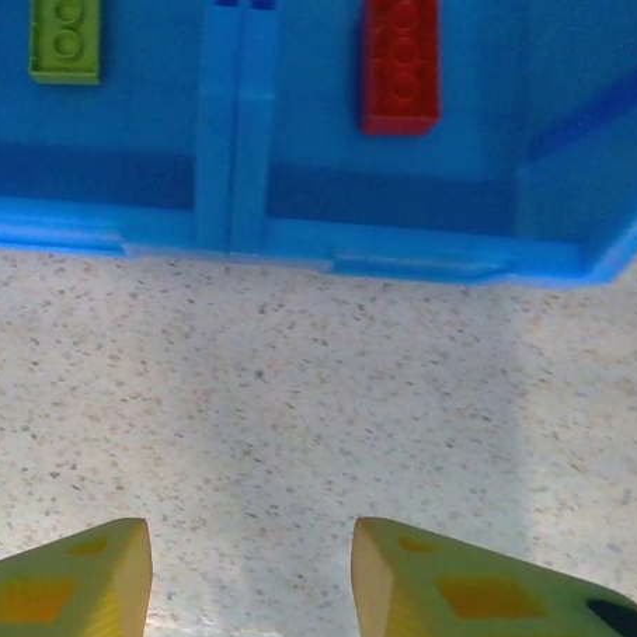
Q: Work out how far the green lego at pixel column 66, row 35 is from the camera's viewpoint. I need it in mm. Return JSON.
A: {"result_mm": 254}
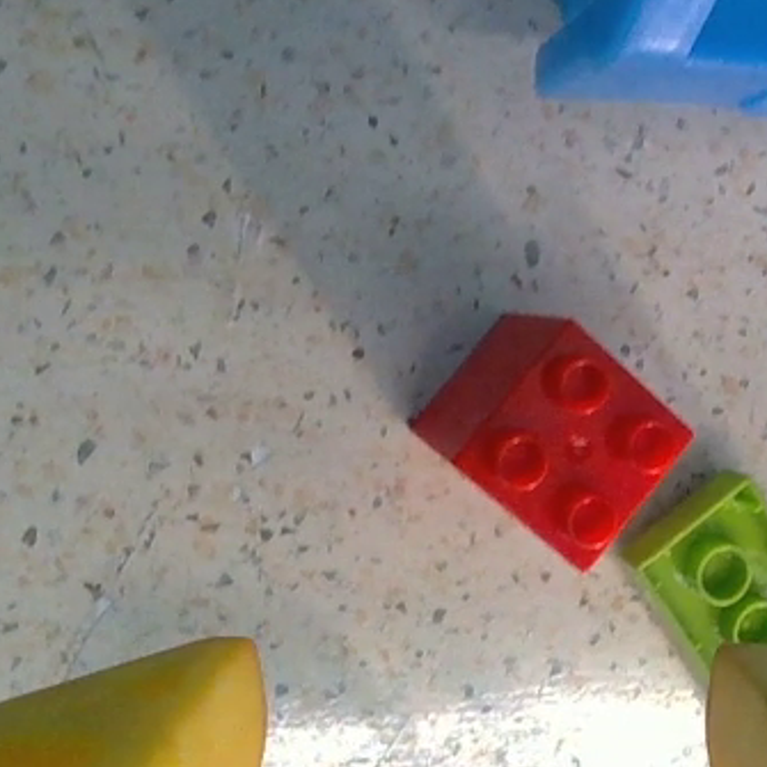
Q: Work out how far the green brick at pixel column 742, row 582 is from the camera's viewpoint. I need it in mm. Return JSON.
A: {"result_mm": 190}
